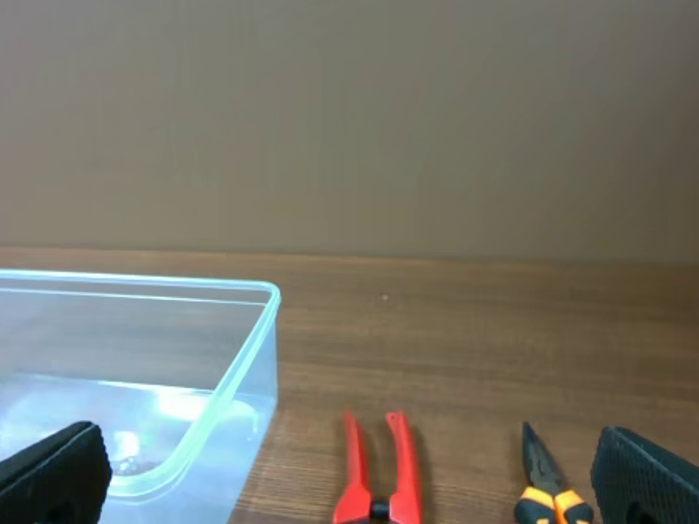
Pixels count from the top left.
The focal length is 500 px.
Where is the container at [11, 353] left-right relative to the gripper fingers, and how far?
a) left 29.2 centimeters
b) right 29.2 centimeters
a
For a straight-on approach to the red-handled pliers, what lateral and vertical repositioning does the gripper need first?
a) right 0.3 centimeters and up 17.5 centimeters
b) right 0.3 centimeters and down 17.5 centimeters
b
Would the gripper still be short of the container after advancing 41 centimeters in the direction it points?
a) No
b) Yes
a
